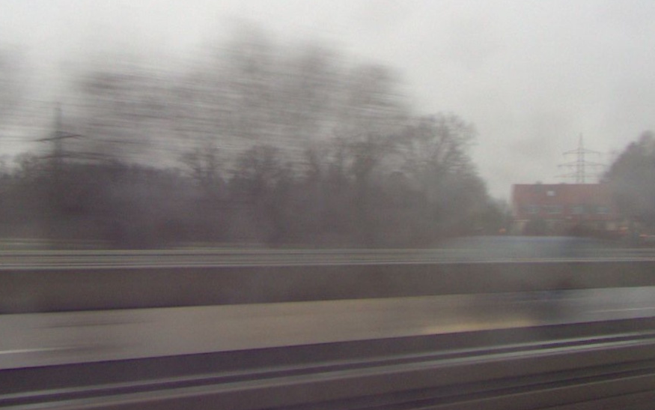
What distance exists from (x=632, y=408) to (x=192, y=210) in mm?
18906

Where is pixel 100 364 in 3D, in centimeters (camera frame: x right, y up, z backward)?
(-115, -78, -360)

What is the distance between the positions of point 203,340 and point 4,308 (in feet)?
3.71

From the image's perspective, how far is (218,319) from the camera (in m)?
3.54

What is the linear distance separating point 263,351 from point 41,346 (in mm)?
1342

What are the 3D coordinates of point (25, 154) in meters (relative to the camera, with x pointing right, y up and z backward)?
(-8.66, 1.43, -20.19)

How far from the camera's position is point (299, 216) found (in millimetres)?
25366

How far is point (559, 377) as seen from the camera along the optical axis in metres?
4.67

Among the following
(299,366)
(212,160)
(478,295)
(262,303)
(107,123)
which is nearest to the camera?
(262,303)

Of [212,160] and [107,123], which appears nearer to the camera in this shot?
[107,123]

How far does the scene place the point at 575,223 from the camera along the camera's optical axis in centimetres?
3759

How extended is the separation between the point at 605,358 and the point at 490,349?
782 millimetres

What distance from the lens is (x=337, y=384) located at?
348 centimetres

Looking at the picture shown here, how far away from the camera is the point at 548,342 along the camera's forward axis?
17.2ft

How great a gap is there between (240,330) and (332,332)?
1.15m

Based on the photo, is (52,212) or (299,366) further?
(52,212)

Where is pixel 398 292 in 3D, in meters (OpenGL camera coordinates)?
(0.38, -0.47, -4.19)

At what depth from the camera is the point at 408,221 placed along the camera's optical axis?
2829 centimetres

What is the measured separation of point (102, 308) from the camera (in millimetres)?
3033

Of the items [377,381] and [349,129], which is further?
[349,129]

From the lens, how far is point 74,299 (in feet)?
9.57

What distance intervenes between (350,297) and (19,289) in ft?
5.67

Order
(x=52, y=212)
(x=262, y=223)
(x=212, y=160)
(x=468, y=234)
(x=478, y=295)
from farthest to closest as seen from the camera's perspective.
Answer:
(x=468, y=234), (x=262, y=223), (x=212, y=160), (x=52, y=212), (x=478, y=295)
